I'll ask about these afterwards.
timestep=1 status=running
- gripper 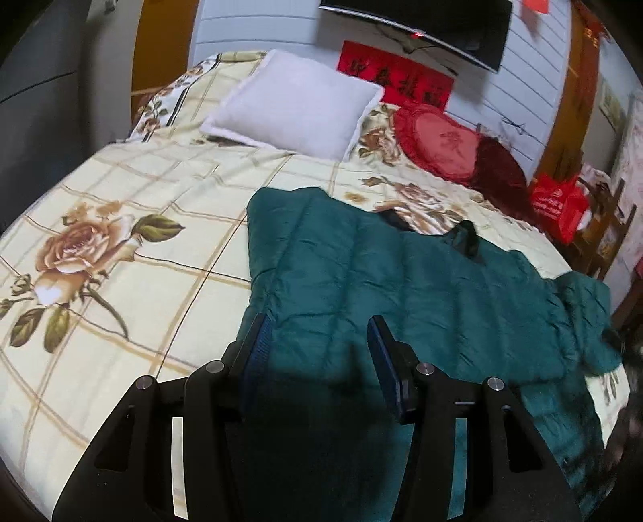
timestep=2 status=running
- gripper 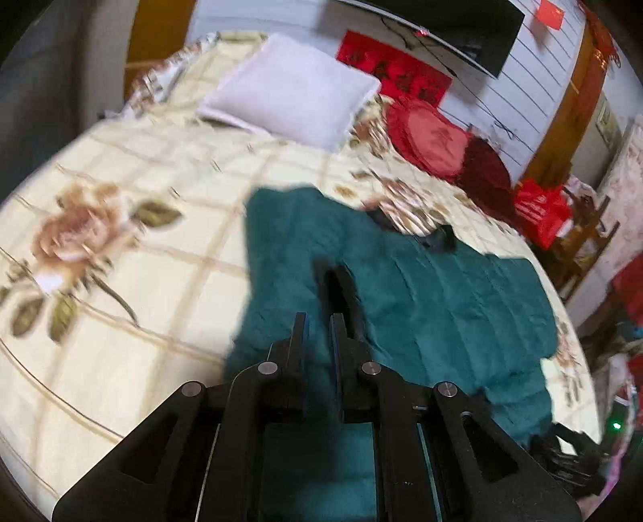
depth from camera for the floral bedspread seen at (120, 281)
191 millimetres
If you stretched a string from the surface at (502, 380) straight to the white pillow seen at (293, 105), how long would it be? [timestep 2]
669 millimetres
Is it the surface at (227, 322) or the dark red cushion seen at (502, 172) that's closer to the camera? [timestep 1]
the surface at (227, 322)
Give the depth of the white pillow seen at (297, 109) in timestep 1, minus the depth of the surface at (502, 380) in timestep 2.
375 millimetres
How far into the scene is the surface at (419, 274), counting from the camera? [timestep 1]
190 millimetres
